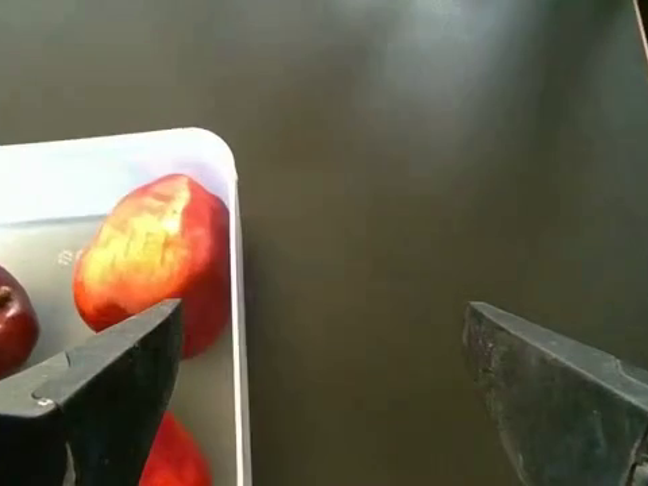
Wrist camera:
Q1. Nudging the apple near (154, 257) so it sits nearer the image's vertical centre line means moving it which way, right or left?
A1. right

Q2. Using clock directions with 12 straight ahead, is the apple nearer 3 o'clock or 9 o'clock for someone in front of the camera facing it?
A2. 3 o'clock

